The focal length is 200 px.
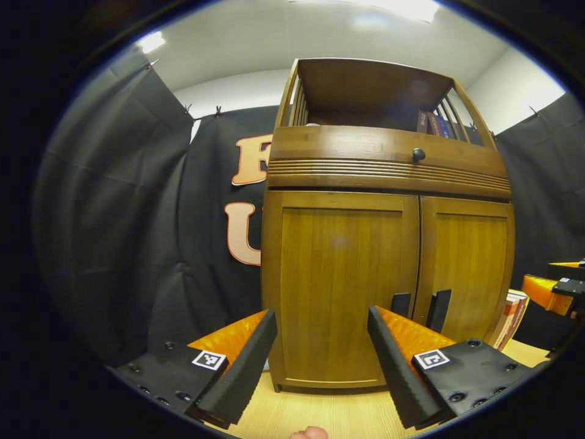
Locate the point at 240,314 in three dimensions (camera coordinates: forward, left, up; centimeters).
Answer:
(91.1, 29.9, -57.4)

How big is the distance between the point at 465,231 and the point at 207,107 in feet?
5.293

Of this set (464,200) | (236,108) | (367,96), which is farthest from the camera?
(236,108)

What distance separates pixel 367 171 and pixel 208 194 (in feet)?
2.950

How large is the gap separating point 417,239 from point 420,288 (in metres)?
0.107

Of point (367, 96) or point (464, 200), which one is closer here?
point (464, 200)

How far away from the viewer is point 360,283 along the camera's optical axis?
0.307 metres

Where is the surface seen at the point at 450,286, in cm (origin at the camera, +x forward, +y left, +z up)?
(26.9, -30.4, -15.2)

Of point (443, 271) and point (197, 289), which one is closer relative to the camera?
point (443, 271)

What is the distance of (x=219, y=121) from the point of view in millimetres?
1071

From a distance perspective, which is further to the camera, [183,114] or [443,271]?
[183,114]

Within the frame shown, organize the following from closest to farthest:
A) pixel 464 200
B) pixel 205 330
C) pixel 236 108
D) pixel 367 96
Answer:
pixel 464 200
pixel 367 96
pixel 205 330
pixel 236 108

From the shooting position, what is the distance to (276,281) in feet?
1.099

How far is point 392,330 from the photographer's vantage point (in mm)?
96

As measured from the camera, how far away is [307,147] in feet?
1.142

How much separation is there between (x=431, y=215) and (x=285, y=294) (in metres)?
0.314

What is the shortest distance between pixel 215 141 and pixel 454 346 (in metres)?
1.283

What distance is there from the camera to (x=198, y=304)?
0.834m

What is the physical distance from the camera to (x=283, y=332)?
325mm

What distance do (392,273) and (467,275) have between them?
18.3 cm

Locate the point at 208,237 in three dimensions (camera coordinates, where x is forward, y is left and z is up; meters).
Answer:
(0.963, 0.450, -0.104)

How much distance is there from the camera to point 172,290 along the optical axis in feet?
2.397

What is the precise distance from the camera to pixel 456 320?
0.831 ft
